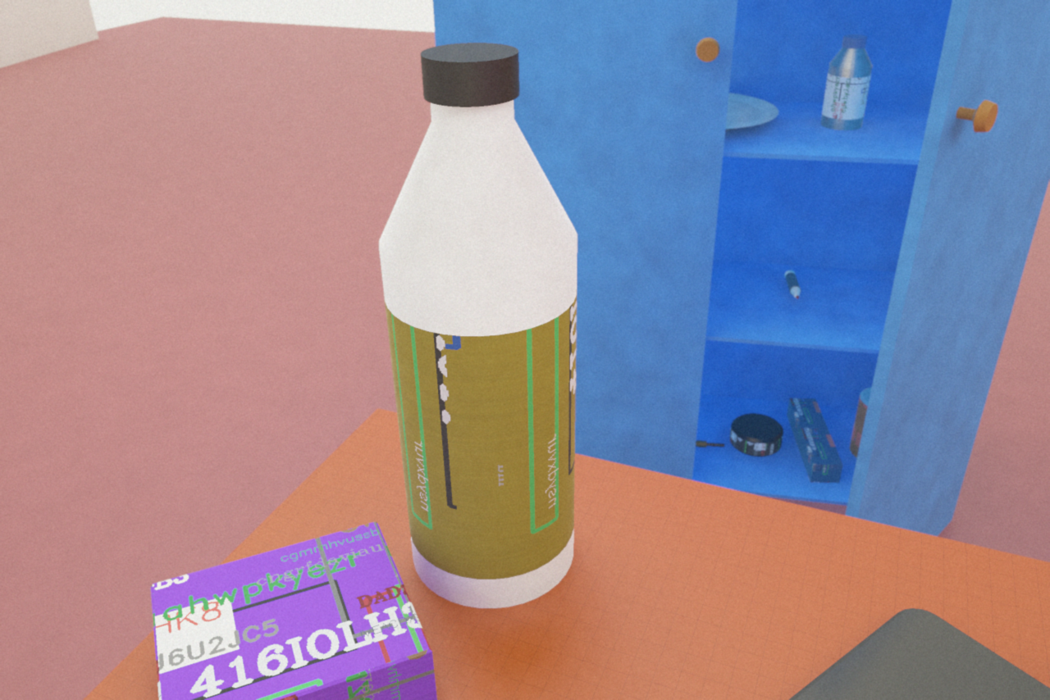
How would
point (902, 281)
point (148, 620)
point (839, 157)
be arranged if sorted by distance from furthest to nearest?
point (148, 620), point (839, 157), point (902, 281)

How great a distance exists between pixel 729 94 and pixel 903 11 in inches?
10.19

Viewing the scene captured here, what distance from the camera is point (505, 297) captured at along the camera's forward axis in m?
0.272

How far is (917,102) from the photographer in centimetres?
129.2

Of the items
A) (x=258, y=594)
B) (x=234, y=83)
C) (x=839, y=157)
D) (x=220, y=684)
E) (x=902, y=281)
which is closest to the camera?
(x=220, y=684)

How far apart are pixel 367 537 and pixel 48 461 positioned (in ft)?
4.498

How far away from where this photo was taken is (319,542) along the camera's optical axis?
329 mm

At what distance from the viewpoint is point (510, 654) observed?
317 mm

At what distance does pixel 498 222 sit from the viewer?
0.268 meters

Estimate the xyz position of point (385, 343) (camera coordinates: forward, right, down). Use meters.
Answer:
(1.810, -0.289, -0.013)

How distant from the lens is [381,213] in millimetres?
2472

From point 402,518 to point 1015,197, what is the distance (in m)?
0.872

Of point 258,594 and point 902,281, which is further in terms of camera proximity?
point 902,281

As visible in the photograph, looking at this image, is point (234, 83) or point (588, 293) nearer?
point (588, 293)

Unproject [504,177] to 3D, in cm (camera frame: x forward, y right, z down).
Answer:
(26.9, -0.6, -5.3)

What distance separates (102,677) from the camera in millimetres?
1083

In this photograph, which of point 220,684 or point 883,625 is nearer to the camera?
point 220,684

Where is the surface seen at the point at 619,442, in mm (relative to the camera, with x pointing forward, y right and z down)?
(1349, 146, 142)

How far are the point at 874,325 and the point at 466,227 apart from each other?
3.693 feet

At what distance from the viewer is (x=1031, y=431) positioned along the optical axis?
1498 millimetres

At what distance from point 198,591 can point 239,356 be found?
1542 millimetres

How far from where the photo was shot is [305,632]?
291mm

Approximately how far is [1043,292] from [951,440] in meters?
1.052
